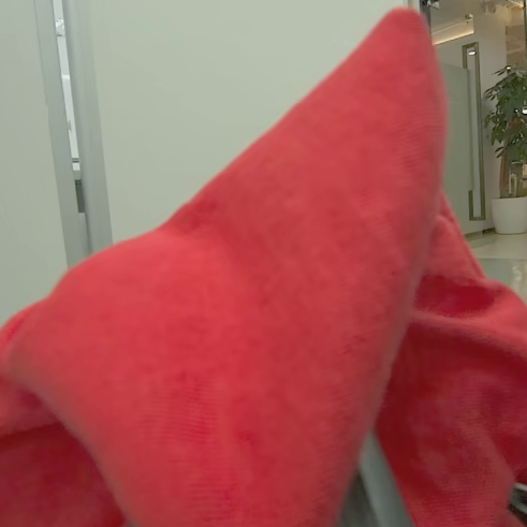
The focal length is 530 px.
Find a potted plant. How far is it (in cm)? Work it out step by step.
Pixel: (513, 113)
Edge pixels: (505, 68), (510, 233)
Apparent size = √((510 - 505)² + (233 - 68)²) = 165 px
True size ≈ 147.5 cm
Depth = focal length · true size / apparent size = 530 · 147.5 / 165 = 473.8 cm
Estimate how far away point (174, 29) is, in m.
0.94
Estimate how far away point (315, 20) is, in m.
1.18
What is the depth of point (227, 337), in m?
0.07
